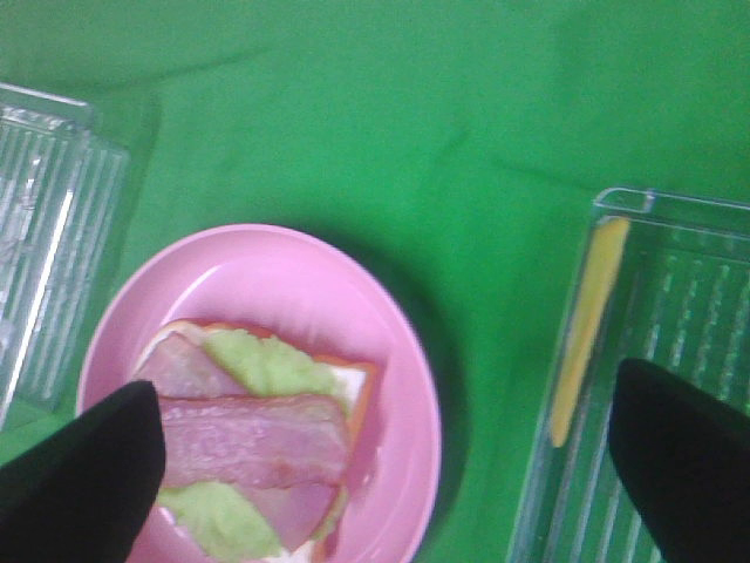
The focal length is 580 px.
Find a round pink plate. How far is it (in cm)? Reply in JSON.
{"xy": [274, 278], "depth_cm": 32.6}
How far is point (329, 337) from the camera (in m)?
0.315
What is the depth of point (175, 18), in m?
0.371
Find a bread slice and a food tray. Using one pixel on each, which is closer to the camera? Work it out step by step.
Bread slice: at (355, 375), depth ≈ 28.9 cm
Food tray: at (61, 175), depth ≈ 38.3 cm
Compare the depths: 28.9 < 38.3
Closer: bread slice
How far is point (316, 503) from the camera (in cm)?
28.1
